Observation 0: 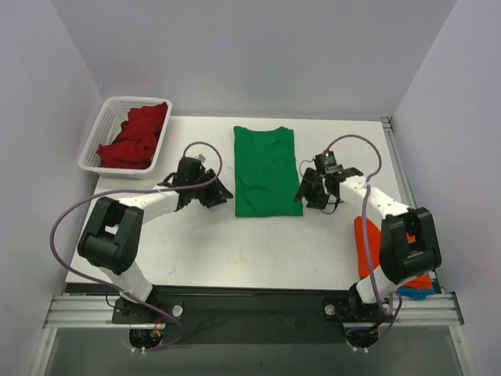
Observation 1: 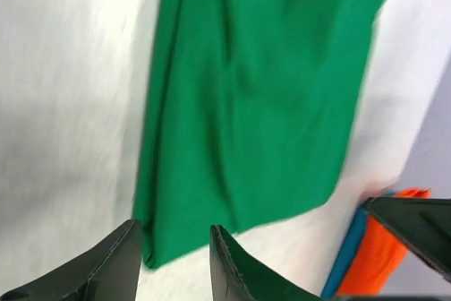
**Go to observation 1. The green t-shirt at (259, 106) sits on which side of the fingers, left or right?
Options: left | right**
right

